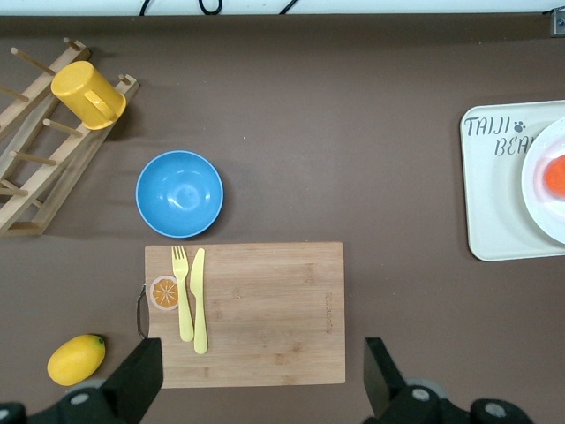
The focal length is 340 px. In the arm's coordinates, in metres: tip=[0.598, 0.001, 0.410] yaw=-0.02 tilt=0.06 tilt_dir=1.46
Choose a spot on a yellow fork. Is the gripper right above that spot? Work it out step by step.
Yellow fork: at (179, 256)
Spot straight below the gripper: (278, 245)
Offset right in the image ≈ -0.163 m
Offset up in the image ≈ -0.014 m
Image right, in the arm's axes = (cos(yaw), sin(yaw)) = (cos(-0.02), sin(-0.02)) = (1.000, -0.020)
Image up, in the arm's axes = (-sin(yaw), cos(yaw)) = (0.020, 1.000)
Move = offset right · image right + offset up · image up = -0.163 · (1.000, -0.020) + (-0.014) · (0.020, 1.000) = (-0.163, -0.011) m
New position = tip + move = (0.598, 0.001) + (-0.163, -0.011) = (0.435, -0.010) m
Length of the move = √((-0.163)² + (-0.011)²) = 0.163 m
Lined up (within 0.02 m)? 0.163 ≥ 0.02, so no
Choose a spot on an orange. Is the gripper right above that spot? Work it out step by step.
Orange: at (163, 291)
Spot straight below the gripper: (278, 245)
Offset right in the image ≈ -0.191 m
Offset up in the image ≈ -0.072 m
Image right, in the arm's axes = (cos(yaw), sin(yaw)) = (cos(-0.02), sin(-0.02)) = (1.000, -0.020)
Image up, in the arm's axes = (-sin(yaw), cos(yaw)) = (0.020, 1.000)
Move = offset right · image right + offset up · image up = -0.191 · (1.000, -0.020) + (-0.072) · (0.020, 1.000) = (-0.192, -0.068) m
New position = tip + move = (0.598, 0.001) + (-0.192, -0.068) = (0.406, -0.067) m
Length of the move = √((-0.192)² + (-0.068)²) = 0.204 m
Lined up (within 0.02 m)? 0.204 ≥ 0.02, so no
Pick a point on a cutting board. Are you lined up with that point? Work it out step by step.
Cutting board: at (274, 295)
Spot straight below the gripper: (278, 245)
Offset right in the image ≈ -0.008 m
Offset up in the image ≈ -0.082 m
Image right, in the arm's axes = (cos(yaw), sin(yaw)) = (cos(-0.02), sin(-0.02)) = (1.000, -0.020)
Image up, in the arm's axes = (-sin(yaw), cos(yaw)) = (0.020, 1.000)
Move = offset right · image right + offset up · image up = -0.008 · (1.000, -0.020) + (-0.082) · (0.020, 1.000) = (-0.010, -0.082) m
New position = tip + move = (0.598, 0.001) + (-0.010, -0.082) = (0.588, -0.081) m
Length of the move = √((-0.010)² + (-0.082)²) = 0.083 m
Lined up (within 0.02 m)? 0.083 ≥ 0.02, so no
